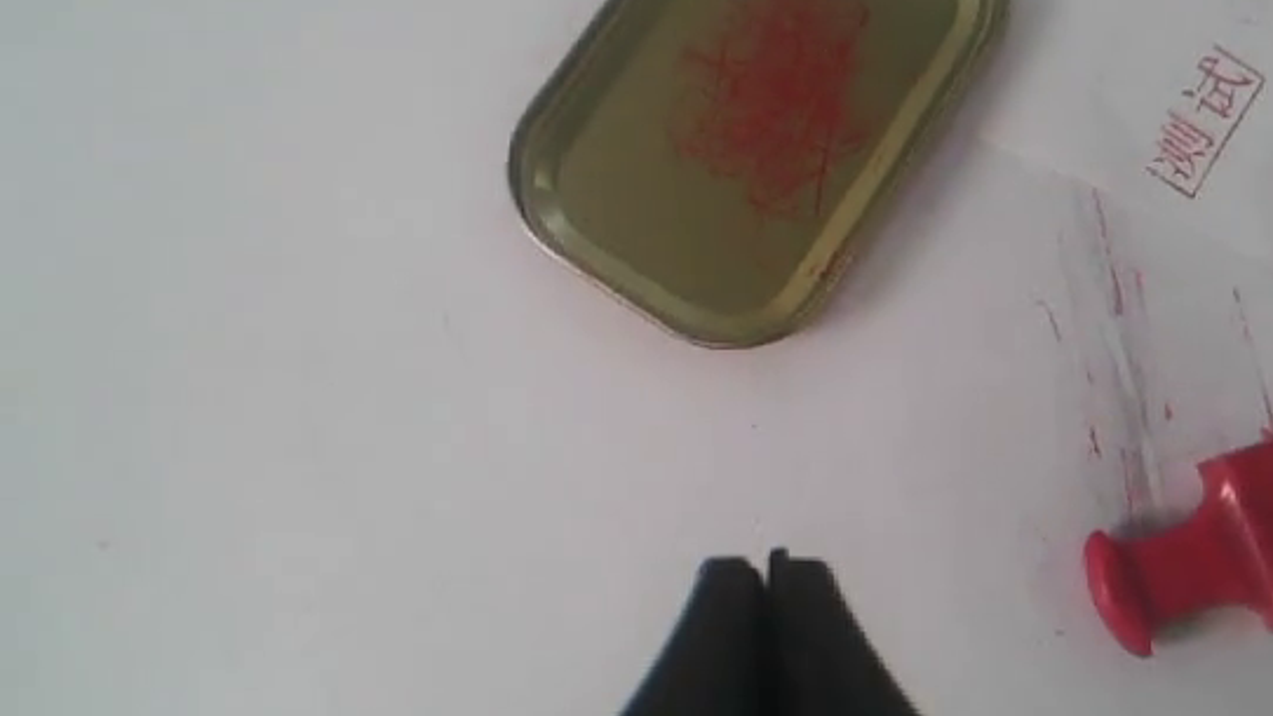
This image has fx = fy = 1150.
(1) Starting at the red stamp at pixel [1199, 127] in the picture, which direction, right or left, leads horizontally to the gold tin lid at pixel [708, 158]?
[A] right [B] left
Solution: B
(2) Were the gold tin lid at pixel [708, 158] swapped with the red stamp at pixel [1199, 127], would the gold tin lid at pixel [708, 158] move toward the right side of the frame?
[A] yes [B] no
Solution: A
